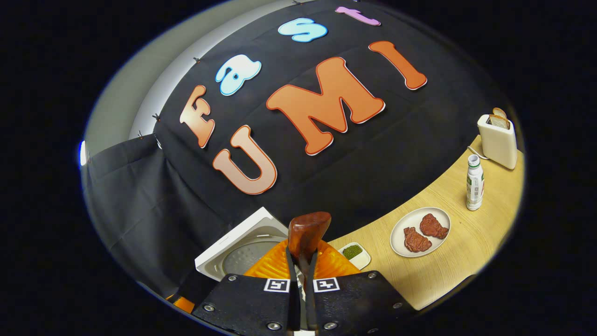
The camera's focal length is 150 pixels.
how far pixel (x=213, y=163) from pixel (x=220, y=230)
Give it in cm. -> roughly 45.3cm
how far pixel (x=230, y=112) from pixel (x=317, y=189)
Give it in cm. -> roughly 55.3cm
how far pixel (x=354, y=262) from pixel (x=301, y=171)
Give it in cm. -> roughly 46.2cm
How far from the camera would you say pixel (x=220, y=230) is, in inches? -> About 28.6in from the camera.
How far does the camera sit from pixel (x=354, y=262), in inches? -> It's about 16.1in away.
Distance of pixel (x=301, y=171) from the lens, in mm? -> About 613mm from the camera.
